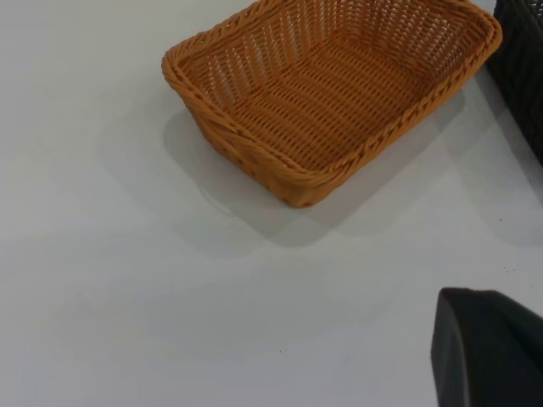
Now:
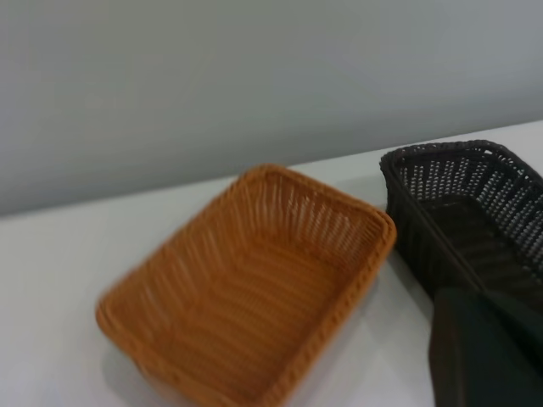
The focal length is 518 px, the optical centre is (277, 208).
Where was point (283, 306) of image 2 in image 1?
[355, 107]
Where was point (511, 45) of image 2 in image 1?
out of view
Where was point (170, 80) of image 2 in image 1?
out of view
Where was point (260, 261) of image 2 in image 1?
[336, 60]
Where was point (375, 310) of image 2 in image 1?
[455, 126]
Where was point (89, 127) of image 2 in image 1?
out of view
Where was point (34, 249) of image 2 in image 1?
[101, 14]
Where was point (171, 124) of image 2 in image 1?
out of view
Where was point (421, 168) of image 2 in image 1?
out of view
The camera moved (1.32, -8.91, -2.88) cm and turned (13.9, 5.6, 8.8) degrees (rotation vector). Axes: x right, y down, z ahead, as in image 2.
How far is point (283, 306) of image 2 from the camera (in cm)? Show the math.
Match in image 1: (355, 107)
Lens distortion: small
With the camera's turn undone = (355, 107) rotated by (-13.9, -5.6, -8.8) degrees = (296, 227)
Disparity in y = 227 - 306 = -79 px
Pixels from centre = 227 - 208 = 19 px
Depth = (focal length * move down - pixels from centre * move ahead) / disparity = (518 * (-8.91) - 19 * (-2.88)) / (-79) = (-4615.38 - (-54.72)) / (-79) = -4560.66 / (-79) = 57.7 cm
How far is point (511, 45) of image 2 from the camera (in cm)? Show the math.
Match in image 1: out of view, so can't triangulate
Depth by eye: about 86.9 cm
